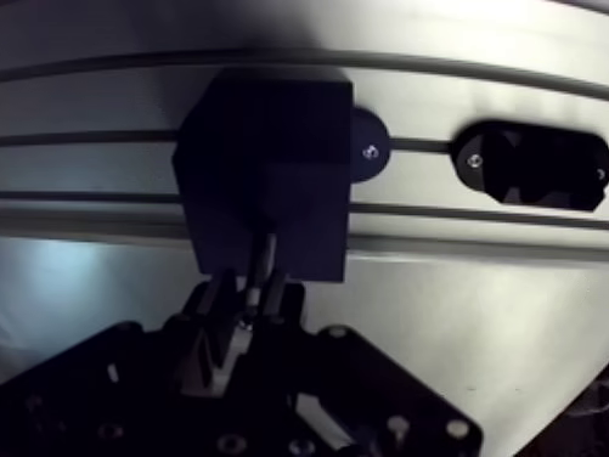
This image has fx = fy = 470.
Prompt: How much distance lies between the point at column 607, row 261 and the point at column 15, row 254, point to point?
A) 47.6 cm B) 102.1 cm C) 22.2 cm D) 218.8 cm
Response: A)

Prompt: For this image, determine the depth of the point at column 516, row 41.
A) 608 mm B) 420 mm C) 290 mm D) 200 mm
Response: D)

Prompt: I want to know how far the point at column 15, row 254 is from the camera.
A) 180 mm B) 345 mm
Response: B)

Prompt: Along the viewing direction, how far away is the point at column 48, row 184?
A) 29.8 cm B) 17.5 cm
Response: A)

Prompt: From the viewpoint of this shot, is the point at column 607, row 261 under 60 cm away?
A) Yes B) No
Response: A)

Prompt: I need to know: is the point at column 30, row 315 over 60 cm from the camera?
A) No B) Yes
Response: A)

